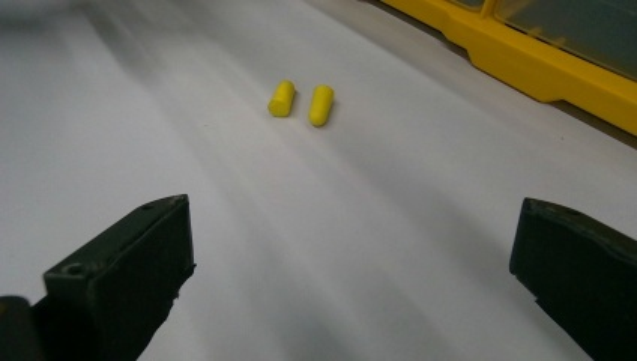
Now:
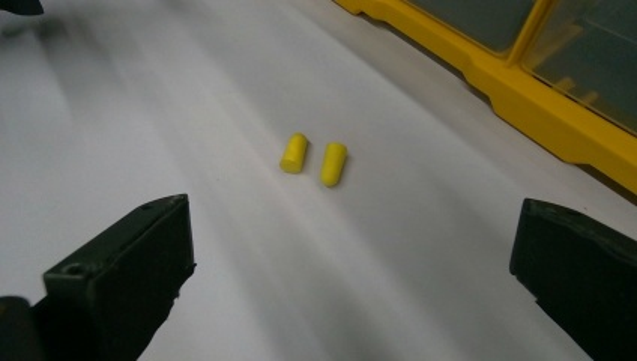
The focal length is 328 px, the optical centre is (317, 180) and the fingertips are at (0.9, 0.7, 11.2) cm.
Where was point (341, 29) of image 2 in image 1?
[326, 3]
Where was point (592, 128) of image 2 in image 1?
[565, 64]
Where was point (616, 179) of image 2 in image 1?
[592, 111]
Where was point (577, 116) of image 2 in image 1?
[551, 55]
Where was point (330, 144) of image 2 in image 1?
[317, 86]
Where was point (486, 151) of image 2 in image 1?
[467, 95]
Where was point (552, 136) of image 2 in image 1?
[528, 78]
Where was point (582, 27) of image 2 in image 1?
out of view
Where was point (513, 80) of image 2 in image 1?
[488, 28]
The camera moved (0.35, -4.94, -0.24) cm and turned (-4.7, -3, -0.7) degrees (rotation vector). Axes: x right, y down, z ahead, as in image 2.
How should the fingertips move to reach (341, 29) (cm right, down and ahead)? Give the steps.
Same point in image 1: (326, 3)
Lens distortion: small
With the camera's turn undone = (326, 3) rotated by (4.7, 3, 0.7) degrees = (347, -34)
Shift in y = -34 - 29 = -63 px
Pixels from centre = -34 - 180 = -214 px
Depth = (focal length * move down - pixels from centre * move ahead) / shift = (328 * (-4.94) - (-214) * (-0.24)) / (-63) = (-1620.32 - 51.36) / (-63) = -1671.68 / (-63) = 26.5 cm
Right of the camera = (x - centre x) * depth / focal length = (341 - 317) * 26.5 / 328 = 1.9 cm
Down from the camera = (y - centre y) * depth / focal length = (29 - 180) * 26.5 / 328 = -12.2 cm
Offset = (right, down, depth) - fingertips = (1.9, -12.2, 26.5) - (0.9, 0.7, 11.2) = (1.0, -12.9, 15.3) cm
Between the fingers? no
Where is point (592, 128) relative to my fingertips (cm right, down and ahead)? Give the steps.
Same point in image 1: (565, 64)
Lens distortion: small
With the camera's turn undone = (565, 64) rotated by (4.7, 3, 0.7) degrees = (604, 30)
Shift in y = 30 - 128 = -98 px
Pixels from centre = 30 - 180 = -150 px
Depth = (focal length * move down - pixels from centre * move ahead) / shift = (328 * (-4.94) - (-150) * (-0.24)) / (-98) = (-1620.32 - 36) / (-98) = -1656.32 / (-98) = 16.9 cm
Right of the camera = (x - centre x) * depth / focal length = (592 - 317) * 16.9 / 328 = 14.2 cm
Down from the camera = (y - centre y) * depth / focal length = (128 - 180) * 16.9 / 328 = -2.7 cm
Offset = (right, down, depth) - fingertips = (14.2, -2.7, 16.9) - (0.9, 0.7, 11.2) = (13.3, -3.4, 5.7) cm
Between the fingers? no
